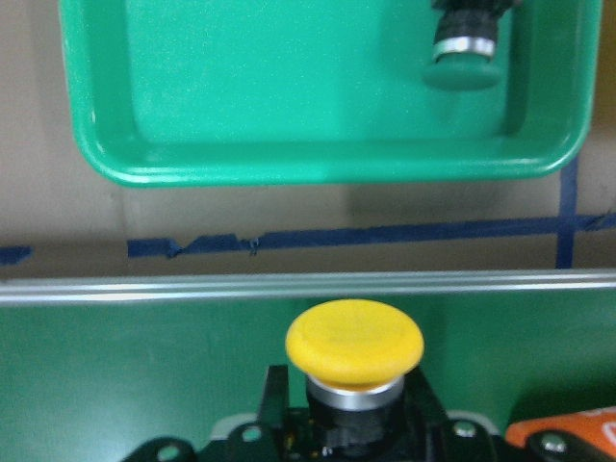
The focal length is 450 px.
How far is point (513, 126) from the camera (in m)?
0.24
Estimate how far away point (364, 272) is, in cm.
25.7
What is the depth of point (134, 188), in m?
0.22
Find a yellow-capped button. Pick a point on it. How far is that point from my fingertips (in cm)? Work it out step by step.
Where the fingertips would meet: pixel (342, 392), depth ≈ 16.0 cm
Yellow-capped button: pixel (351, 344), depth ≈ 14.0 cm
Ahead = object depth - fingertip depth = 14.0 - 16.0 = -2.0 cm
Right of the fingertips ≈ 0.1 cm
Down from the fingertips ≈ -2.2 cm
Total distance = sqrt(ahead^2 + right^2 + down^2) = sqrt((-2.0)^2 + 0.1^2 + (-2.2)^2) = 3.0 cm
